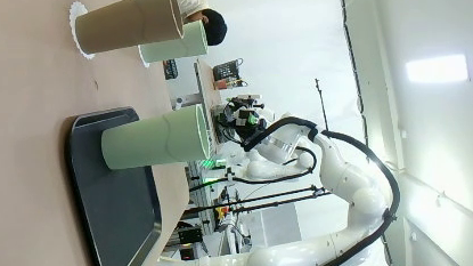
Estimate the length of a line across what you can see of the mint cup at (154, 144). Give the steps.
Physical size: about 6.9 cm
Edges: (152, 118), (157, 163)
Size in the image = sqrt((157 - 152)^2 + (163 - 118)^2) = 45 px
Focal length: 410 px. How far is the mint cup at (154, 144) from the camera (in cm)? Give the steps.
Distance = focal length * physical size / size in the image = 410 * 6.9 / 45 = 62.9 cm
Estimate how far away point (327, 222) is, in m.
3.754
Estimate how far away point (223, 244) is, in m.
2.782
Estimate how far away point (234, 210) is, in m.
2.836
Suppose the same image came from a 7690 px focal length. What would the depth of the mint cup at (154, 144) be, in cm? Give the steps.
Distance = focal length * physical size / size in the image = 7690 * 6.9 / 45 = 1179.1 cm
